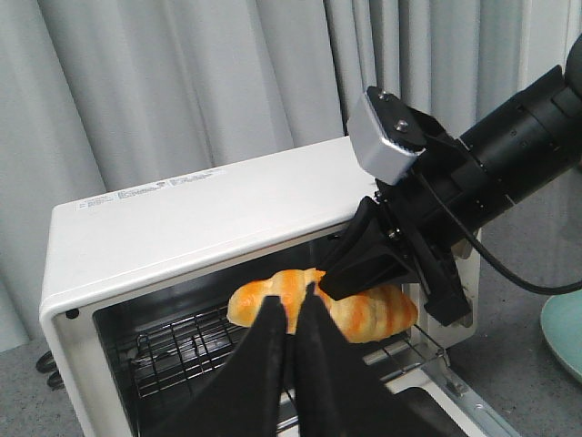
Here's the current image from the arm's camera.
- the oven left/right of gripper: left
- the bread left/right of gripper: right
- approach-axis distance from the gripper tips to the bread: 0.18 meters
